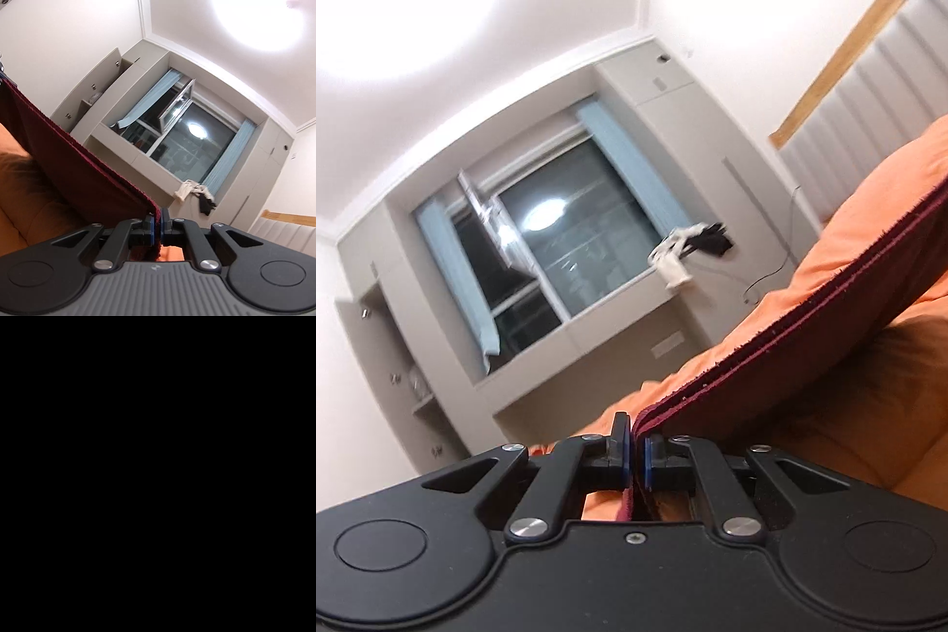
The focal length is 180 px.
Input: Distance from camera to the spot at pixel (234,171): does it exceed 0.96 m?
[A] Yes [B] No
Output: A
Input: If I'm looking through this camera, how far away is the spot at pixel (243,148)?
[A] 2.6 m [B] 5.1 m
Output: A
Input: Find the distance between the spot at pixel (166,120) and the camera.
[A] 2.6 m [B] 1.5 m
Output: A
Input: Depth reading at the spot at pixel (87,123)?
[A] 2.3 m [B] 1.4 m
Output: A
Input: between the spot at pixel (270,182) and the spot at pixel (86,100) which is further from camera
[A] the spot at pixel (270,182) [B] the spot at pixel (86,100)
Output: B
Input: 3 m — is the spot at pixel (37,61) closer than that to the camera?
[A] No [B] Yes
Output: B
